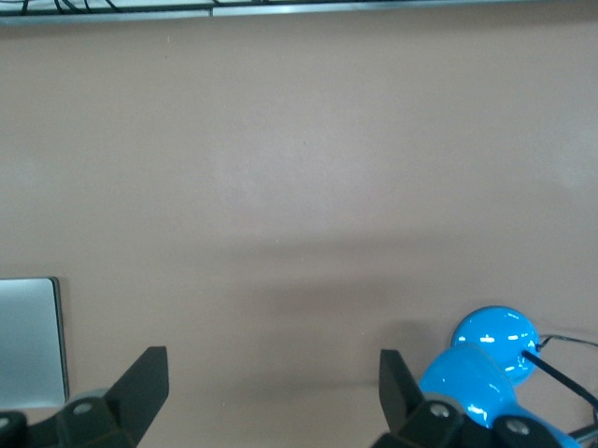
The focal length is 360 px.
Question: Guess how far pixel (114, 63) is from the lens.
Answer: 21.6 in

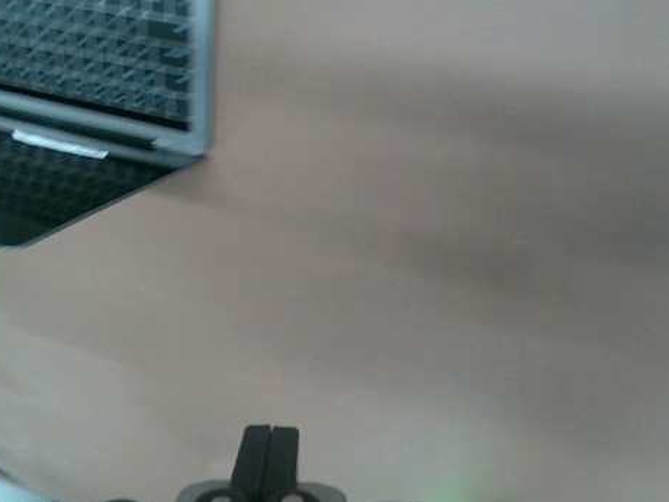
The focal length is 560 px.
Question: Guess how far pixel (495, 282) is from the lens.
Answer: 17.3 in

